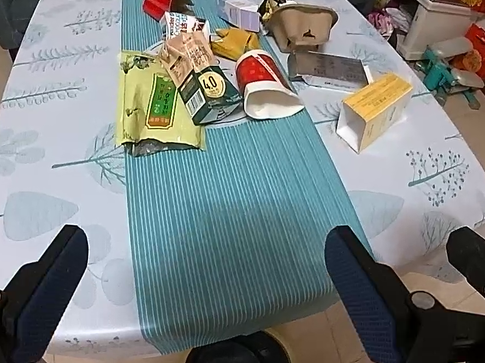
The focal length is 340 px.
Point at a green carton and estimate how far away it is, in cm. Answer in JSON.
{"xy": [210, 94], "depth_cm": 36.6}
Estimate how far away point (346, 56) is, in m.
0.491
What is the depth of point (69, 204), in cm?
31.8
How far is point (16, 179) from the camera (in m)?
0.332
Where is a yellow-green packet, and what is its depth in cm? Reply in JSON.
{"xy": [152, 110], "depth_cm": 37.7}
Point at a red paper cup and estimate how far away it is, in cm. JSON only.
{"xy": [267, 88], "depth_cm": 35.5}
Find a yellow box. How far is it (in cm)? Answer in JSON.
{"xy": [376, 110], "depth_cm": 34.3}
